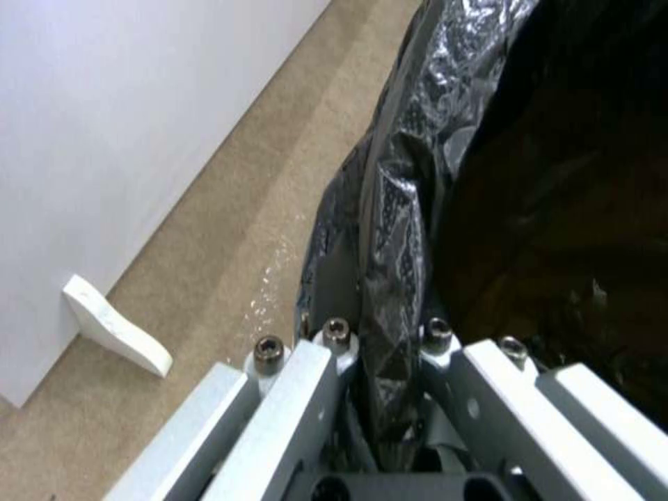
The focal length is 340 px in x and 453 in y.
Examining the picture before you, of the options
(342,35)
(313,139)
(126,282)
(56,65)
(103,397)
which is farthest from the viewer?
(342,35)

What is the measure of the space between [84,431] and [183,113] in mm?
399

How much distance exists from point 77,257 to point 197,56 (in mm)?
308

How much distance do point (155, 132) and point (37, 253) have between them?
20.9 centimetres

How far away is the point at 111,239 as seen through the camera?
518 millimetres

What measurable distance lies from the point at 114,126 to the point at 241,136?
0.373 meters

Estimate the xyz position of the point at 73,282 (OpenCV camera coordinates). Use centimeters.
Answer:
(-35.8, 3.4, 46.2)

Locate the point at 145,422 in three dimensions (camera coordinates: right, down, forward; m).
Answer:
(-0.280, 0.193, 0.501)

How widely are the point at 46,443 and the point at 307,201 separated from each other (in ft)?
1.759

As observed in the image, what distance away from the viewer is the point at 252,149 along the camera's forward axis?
31.58 inches

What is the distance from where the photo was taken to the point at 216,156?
762mm

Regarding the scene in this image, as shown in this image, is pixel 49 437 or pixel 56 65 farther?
pixel 49 437

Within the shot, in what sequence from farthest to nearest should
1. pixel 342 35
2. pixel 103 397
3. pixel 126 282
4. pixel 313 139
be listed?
pixel 342 35
pixel 313 139
pixel 126 282
pixel 103 397

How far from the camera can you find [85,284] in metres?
0.468

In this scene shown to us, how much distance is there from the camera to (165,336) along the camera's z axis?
561 millimetres

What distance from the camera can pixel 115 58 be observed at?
0.421 meters

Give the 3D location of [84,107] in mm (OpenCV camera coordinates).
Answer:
(-296, -127, 399)

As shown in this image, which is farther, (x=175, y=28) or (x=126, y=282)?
(x=126, y=282)

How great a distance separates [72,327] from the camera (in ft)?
1.625

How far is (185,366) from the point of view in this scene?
550mm

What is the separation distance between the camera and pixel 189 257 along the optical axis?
0.637m

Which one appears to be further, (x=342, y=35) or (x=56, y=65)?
(x=342, y=35)

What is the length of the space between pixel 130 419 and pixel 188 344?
4.50 inches
